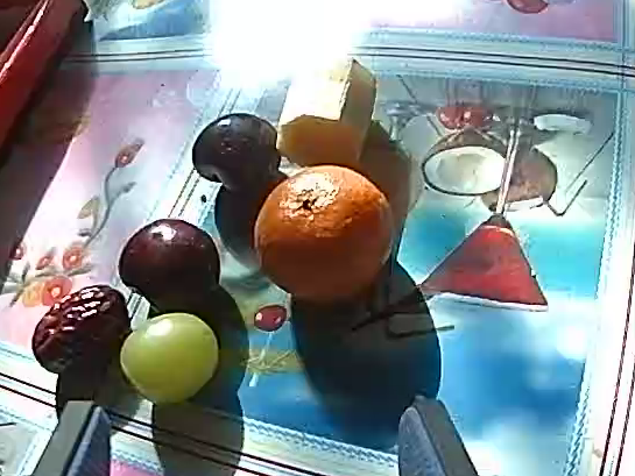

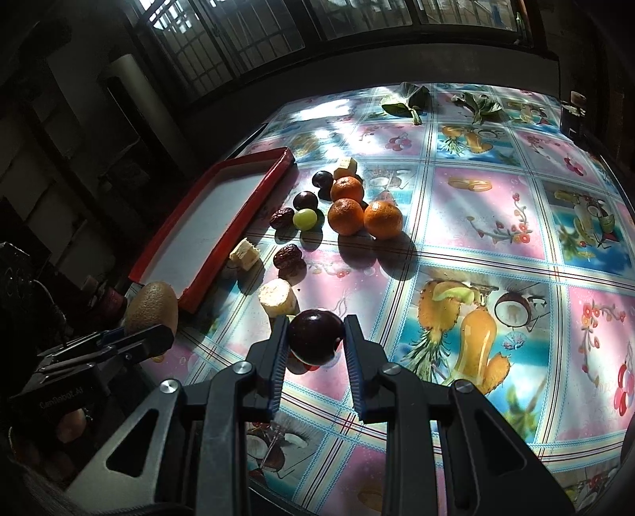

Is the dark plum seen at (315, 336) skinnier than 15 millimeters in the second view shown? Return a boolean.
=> false
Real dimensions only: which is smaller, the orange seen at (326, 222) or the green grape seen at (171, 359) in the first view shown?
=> the green grape
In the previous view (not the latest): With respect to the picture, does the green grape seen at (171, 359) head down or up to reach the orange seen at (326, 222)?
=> up
